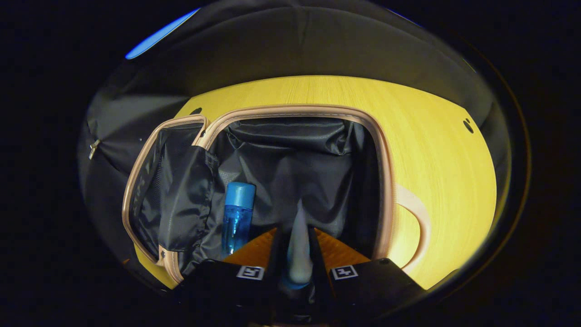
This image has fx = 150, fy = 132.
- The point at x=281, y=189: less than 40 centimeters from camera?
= Yes.
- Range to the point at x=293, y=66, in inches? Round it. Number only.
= 11
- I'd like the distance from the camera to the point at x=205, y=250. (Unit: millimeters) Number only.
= 154
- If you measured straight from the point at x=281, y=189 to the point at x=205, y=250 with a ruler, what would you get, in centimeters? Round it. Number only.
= 16
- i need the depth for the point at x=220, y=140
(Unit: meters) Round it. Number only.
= 0.20
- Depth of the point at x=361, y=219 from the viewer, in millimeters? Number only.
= 129
